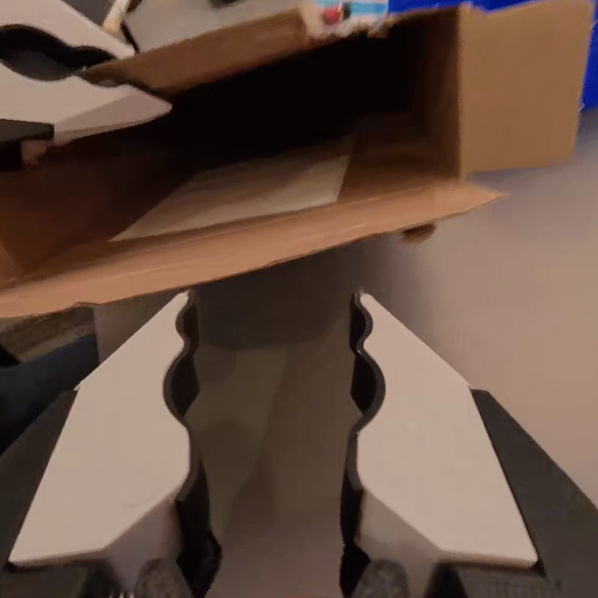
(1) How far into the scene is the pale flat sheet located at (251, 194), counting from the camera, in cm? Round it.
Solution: Approximately 28 cm
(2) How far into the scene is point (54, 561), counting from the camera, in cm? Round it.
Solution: Approximately 6 cm
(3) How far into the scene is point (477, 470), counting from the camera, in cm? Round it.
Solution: Approximately 7 cm
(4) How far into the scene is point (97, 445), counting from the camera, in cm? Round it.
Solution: Approximately 7 cm
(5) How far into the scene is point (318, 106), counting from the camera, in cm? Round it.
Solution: Approximately 41 cm
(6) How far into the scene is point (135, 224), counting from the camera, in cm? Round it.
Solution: Approximately 29 cm
